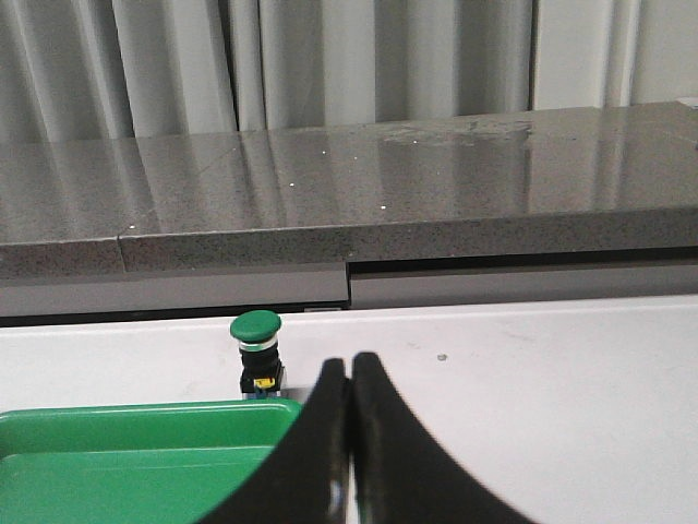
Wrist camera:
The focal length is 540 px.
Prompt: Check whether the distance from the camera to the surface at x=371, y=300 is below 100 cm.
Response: yes

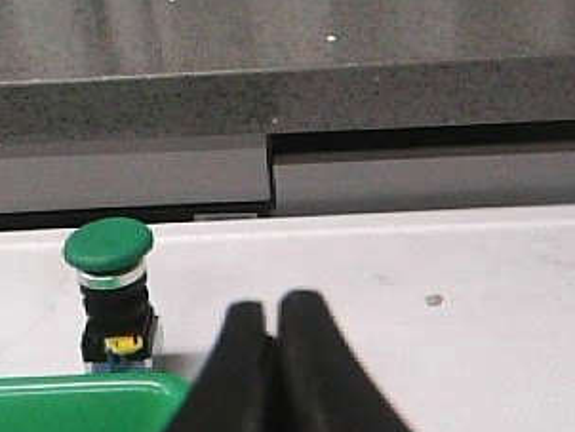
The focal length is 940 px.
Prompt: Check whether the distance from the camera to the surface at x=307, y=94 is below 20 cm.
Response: no

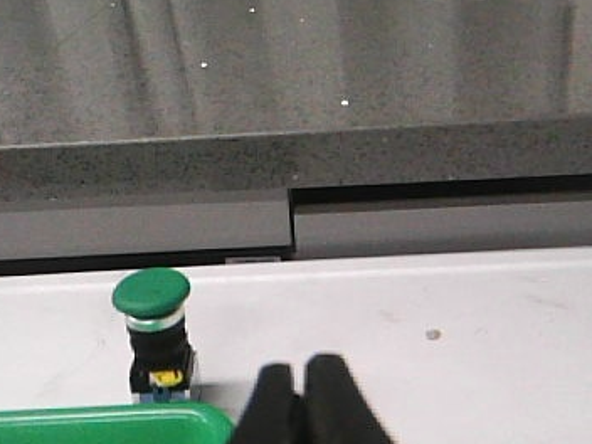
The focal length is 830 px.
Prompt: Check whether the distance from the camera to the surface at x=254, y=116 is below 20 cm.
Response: no

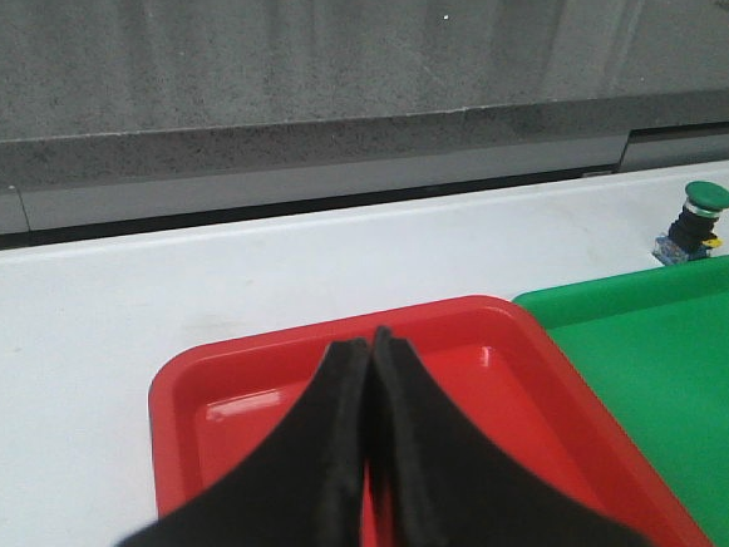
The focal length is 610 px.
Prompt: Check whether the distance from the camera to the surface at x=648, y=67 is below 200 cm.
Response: yes

